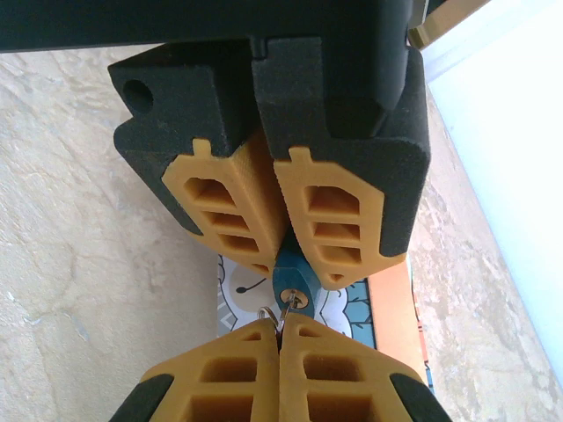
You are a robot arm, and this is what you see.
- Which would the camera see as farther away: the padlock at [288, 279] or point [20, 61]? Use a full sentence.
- Of the padlock at [288, 279] and point [20, 61], the one farther from the camera is point [20, 61].
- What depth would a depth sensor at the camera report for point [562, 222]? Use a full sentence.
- Point [562, 222] has a depth from the camera of 542 millimeters.
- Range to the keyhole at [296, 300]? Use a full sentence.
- From the viewpoint of this photo, the keyhole at [296, 300] is 99 millimeters away.
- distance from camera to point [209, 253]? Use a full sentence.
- The depth at point [209, 253] is 227 millimeters.
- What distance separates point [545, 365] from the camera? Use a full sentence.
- Looking through the camera, point [545, 365] is about 493 millimeters away.
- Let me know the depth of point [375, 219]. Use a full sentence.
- The camera sees point [375, 219] at a depth of 69 millimeters.
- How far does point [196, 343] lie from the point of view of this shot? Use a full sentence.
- The range from the camera to point [196, 343] is 202 millimeters.
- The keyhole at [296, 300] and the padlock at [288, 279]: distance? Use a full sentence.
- The estimated distance from the padlock at [288, 279] to the keyhole at [296, 300] is 8 millimeters.
